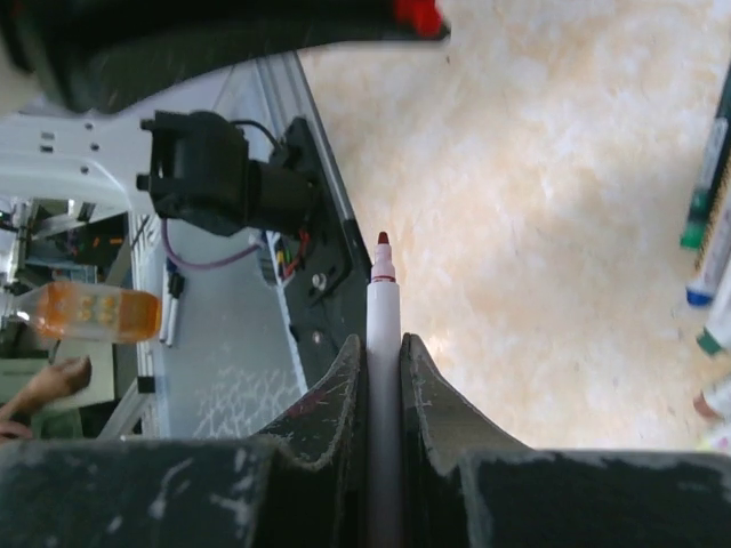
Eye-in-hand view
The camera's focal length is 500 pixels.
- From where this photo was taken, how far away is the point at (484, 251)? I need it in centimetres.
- approximately 31.9 cm
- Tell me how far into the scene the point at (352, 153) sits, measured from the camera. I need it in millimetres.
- approximately 451 mm
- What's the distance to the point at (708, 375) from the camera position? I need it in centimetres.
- approximately 20.9 cm
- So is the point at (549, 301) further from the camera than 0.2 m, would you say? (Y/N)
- Y
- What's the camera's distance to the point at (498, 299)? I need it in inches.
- approximately 12.0 in
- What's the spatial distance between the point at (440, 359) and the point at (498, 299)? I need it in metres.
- approximately 0.063 m
